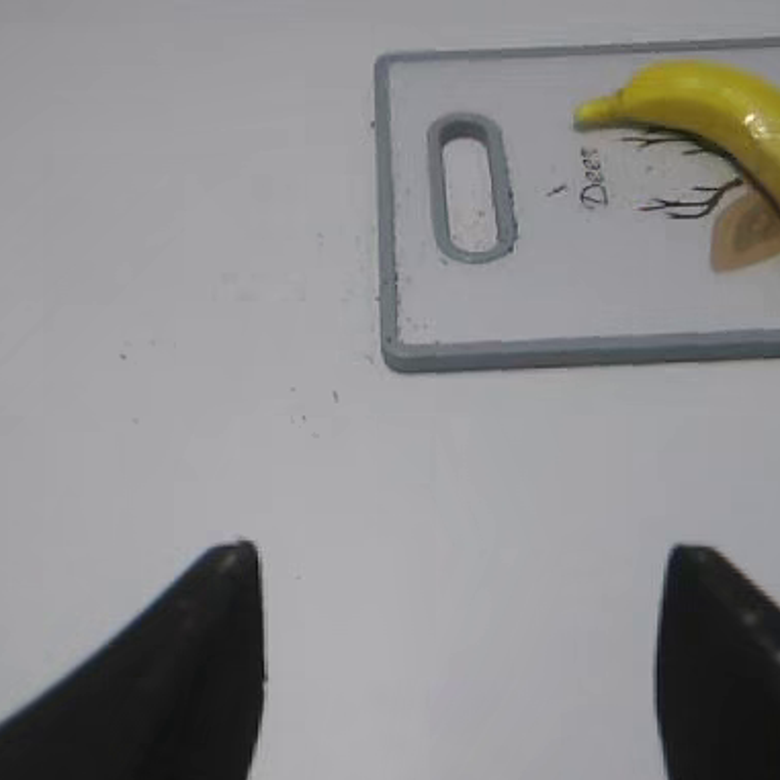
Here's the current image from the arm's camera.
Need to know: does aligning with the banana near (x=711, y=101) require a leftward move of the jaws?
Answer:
nope
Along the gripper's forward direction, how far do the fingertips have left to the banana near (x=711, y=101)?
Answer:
The banana near (x=711, y=101): 16.5 in.
